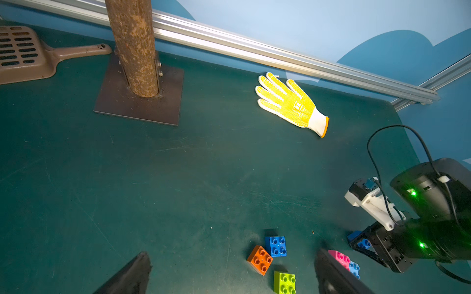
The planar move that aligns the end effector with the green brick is 86 mm to the right and 219 mm down.
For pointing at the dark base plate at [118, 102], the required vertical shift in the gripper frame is up.
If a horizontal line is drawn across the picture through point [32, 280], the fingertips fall above it.
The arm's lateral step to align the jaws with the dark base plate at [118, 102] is 215 mm to the left.
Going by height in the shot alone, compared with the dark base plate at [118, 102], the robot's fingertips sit lower.
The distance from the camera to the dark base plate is 310 mm.
